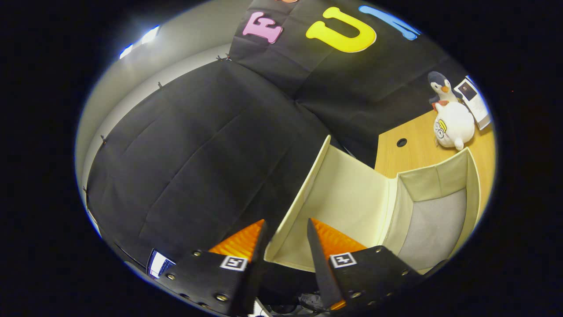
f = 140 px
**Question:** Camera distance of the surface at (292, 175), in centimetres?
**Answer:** ~75.2 cm

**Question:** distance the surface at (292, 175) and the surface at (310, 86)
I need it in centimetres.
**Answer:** ~61.9 cm

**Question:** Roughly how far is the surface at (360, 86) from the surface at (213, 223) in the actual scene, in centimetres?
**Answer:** ~101.6 cm

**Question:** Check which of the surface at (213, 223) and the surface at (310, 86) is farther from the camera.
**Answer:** the surface at (310, 86)

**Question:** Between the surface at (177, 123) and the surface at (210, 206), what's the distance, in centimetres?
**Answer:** ~46.8 cm

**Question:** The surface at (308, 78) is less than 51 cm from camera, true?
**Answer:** nope

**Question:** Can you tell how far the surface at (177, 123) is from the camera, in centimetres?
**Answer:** ~51.9 cm

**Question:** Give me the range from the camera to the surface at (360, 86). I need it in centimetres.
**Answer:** ~56.8 cm

